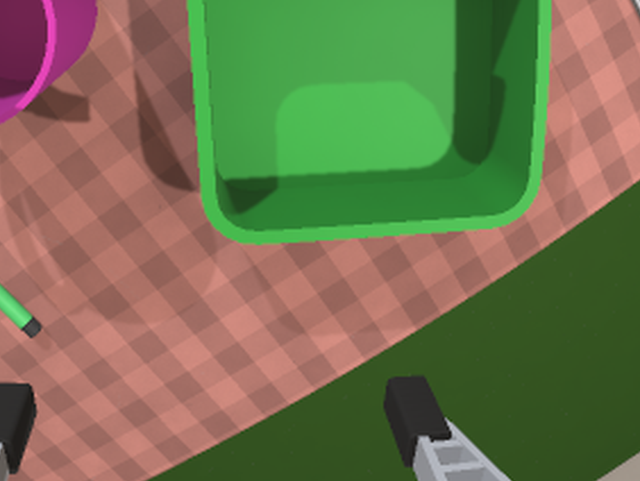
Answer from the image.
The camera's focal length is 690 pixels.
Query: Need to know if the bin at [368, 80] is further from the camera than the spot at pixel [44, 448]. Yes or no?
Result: No.
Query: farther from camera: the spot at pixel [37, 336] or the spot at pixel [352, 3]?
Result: The spot at pixel [37, 336].
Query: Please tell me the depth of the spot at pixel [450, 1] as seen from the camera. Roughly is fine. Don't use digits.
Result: Three hundred thirty-two millimetres.
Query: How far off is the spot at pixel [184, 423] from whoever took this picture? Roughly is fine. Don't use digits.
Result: Four hundred sixteen millimetres.
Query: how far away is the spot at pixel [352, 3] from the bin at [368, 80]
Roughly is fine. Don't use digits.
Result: Forty millimetres.
